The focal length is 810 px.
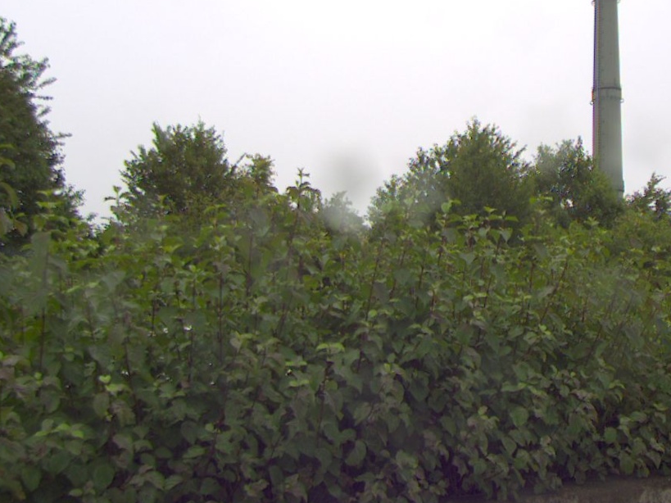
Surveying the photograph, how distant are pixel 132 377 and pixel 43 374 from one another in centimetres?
38

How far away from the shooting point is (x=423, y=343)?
107 inches

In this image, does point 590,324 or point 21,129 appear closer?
point 590,324

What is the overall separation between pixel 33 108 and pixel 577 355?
99.9ft

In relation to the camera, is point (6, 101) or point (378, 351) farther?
point (6, 101)

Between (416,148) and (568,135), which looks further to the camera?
(568,135)

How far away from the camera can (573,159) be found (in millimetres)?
42881

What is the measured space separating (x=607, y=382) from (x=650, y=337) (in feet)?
2.66

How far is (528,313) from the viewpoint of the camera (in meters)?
2.99

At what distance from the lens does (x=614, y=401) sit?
3203mm

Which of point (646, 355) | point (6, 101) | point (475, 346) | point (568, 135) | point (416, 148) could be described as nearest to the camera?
point (475, 346)

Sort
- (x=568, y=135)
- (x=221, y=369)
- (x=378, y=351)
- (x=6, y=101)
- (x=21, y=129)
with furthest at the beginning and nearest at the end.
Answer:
1. (x=568, y=135)
2. (x=21, y=129)
3. (x=6, y=101)
4. (x=378, y=351)
5. (x=221, y=369)

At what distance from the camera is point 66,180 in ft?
93.8

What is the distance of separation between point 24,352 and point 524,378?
1.67m

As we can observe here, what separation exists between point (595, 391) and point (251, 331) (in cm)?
136

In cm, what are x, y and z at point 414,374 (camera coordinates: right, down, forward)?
(27, 40, 268)

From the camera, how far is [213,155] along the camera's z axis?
107ft

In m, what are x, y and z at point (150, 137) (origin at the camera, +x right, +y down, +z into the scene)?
(-7.33, -4.34, 32.86)

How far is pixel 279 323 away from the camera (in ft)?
9.66

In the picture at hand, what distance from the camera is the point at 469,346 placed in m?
2.99

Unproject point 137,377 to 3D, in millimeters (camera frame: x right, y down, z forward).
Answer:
(-673, 414, 2776)

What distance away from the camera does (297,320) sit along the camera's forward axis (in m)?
2.92

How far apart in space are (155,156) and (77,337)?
3101 centimetres
